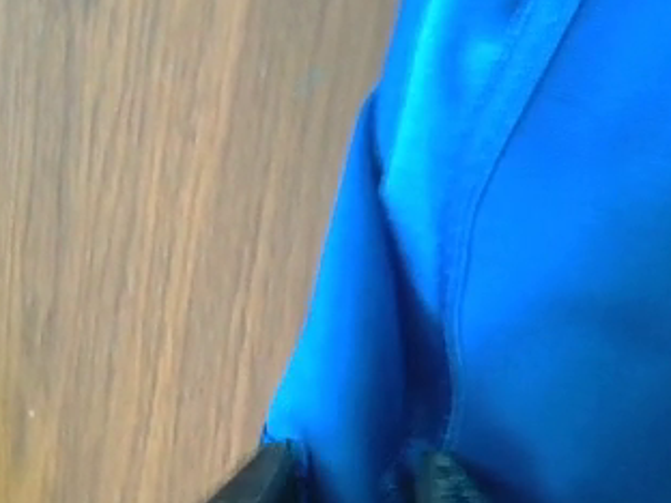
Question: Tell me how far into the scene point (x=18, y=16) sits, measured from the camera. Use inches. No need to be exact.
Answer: 10 inches

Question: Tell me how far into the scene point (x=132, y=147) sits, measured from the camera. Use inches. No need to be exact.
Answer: 9 inches

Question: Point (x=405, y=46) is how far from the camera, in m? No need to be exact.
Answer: 0.14 metres

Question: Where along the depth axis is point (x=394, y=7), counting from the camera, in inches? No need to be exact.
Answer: 7 inches

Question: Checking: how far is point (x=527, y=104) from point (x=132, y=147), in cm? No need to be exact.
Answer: 12 centimetres

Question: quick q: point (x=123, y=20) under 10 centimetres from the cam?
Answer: no

